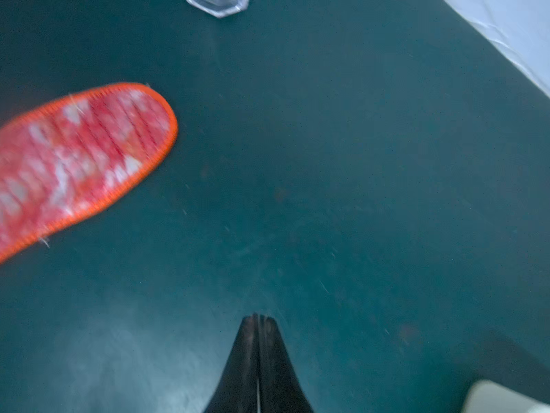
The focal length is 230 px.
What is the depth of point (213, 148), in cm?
18.2
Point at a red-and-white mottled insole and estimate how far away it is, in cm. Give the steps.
Position in the image: (70, 155)
Opposite edges: (0, 128), (62, 227)
Span in pixels = √((62 − 0)² + (227 − 128)²) = 117 px
True span ≈ 7.4 cm
Depth = focal length × true span / span in pixels = 230 × 7.4 / 117 = 14.5 cm
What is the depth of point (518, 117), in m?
0.243
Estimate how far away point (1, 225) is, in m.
0.147
